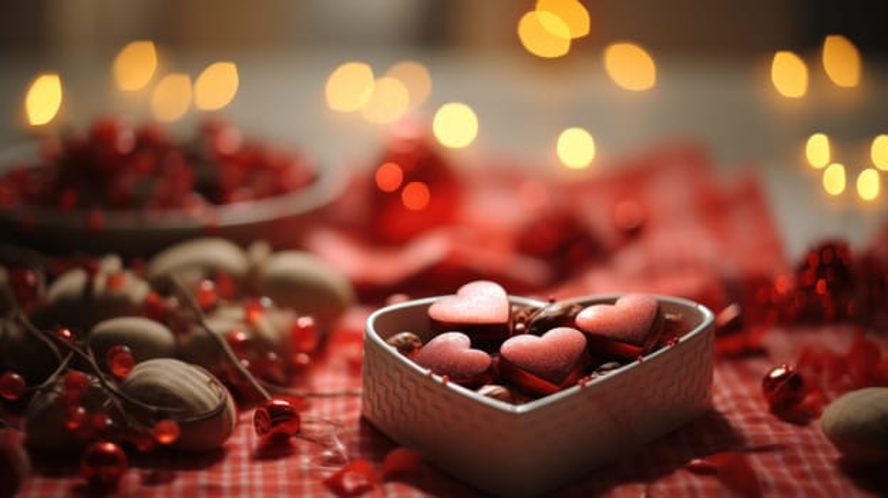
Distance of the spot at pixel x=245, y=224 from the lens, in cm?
Close to 73.2 cm.
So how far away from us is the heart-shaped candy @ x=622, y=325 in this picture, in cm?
The depth is 60.5 cm.
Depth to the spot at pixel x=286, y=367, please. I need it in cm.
Somewhere near 67.1 cm.
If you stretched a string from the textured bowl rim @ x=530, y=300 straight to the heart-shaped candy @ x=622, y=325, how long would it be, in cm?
approx 5.2 cm
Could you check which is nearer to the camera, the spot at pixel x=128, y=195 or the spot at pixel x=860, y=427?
The closer one is the spot at pixel x=860, y=427.
